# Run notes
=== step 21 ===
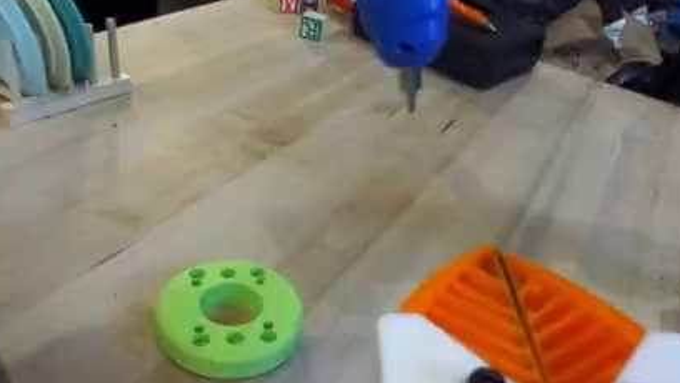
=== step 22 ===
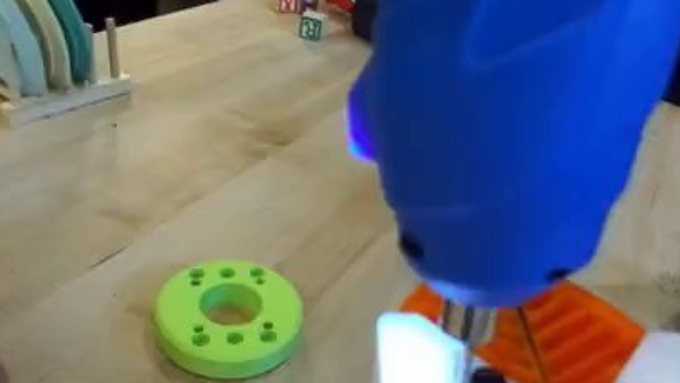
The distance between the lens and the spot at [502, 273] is 114mm.
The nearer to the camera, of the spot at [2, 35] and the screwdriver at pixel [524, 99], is the screwdriver at pixel [524, 99].
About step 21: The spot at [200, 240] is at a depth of 447mm.
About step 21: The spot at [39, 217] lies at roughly 440mm from the camera.
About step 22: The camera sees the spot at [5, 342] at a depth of 341mm.
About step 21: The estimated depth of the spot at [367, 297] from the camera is 422mm.
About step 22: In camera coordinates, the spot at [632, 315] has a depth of 454mm.
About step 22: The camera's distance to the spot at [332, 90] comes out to 720mm.
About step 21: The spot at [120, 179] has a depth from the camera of 497mm.
